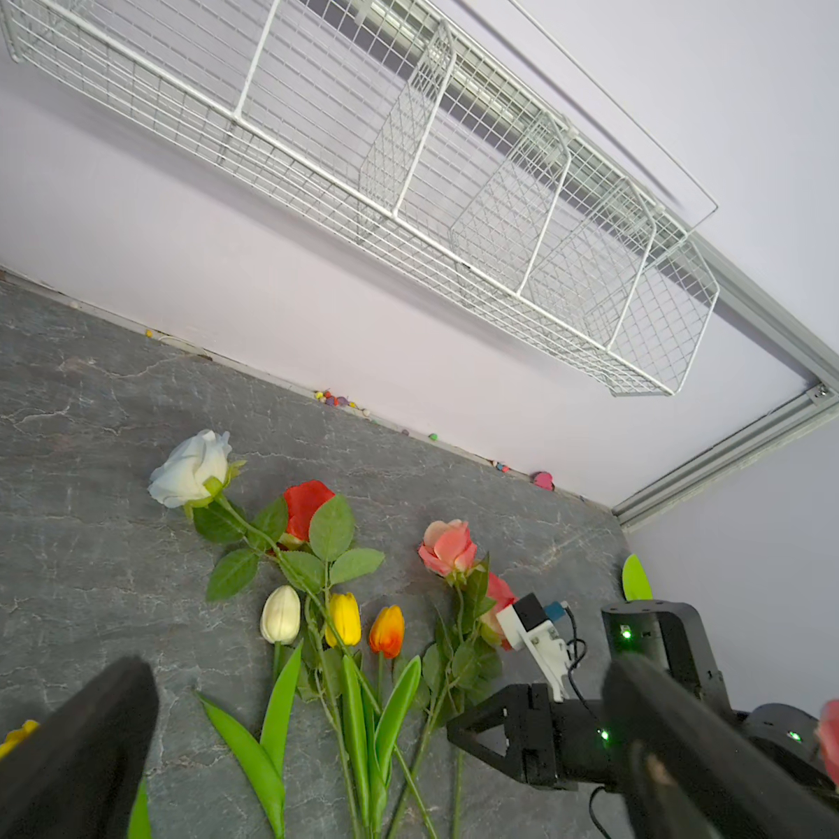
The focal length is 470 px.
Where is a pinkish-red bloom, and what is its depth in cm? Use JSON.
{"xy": [446, 549], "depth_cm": 54.3}
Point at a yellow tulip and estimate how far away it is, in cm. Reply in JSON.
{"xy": [344, 610], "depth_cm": 44.6}
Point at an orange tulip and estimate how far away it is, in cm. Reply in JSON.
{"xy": [390, 627], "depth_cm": 46.3}
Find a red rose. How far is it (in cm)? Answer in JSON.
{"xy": [306, 496], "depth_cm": 47.2}
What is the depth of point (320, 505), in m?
0.475
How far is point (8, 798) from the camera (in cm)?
6.5
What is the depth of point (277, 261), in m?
0.524
